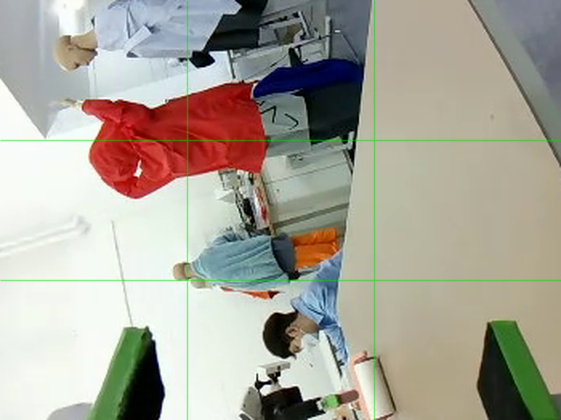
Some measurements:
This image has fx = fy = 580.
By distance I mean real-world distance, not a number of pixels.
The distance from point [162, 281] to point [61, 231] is 105 cm.
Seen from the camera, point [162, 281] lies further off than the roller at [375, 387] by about 429 cm.
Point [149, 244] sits 538 cm from the camera.
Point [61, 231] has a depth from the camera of 513 cm.
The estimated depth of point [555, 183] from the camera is 26 cm.
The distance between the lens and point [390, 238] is 65 cm.
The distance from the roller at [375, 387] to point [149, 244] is 465 cm.
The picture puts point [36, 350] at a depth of 471 cm.
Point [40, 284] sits 501 cm from the camera.
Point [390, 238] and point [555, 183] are 39 cm apart.
